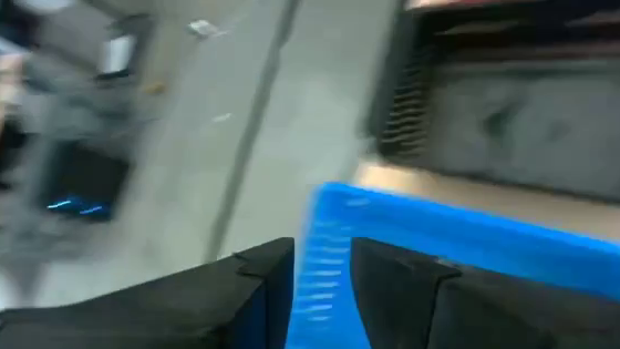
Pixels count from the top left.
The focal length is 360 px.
Input: from the fingertips, is the black basket at (x=507, y=106) under 99 mm away
(yes/no)
Output: no
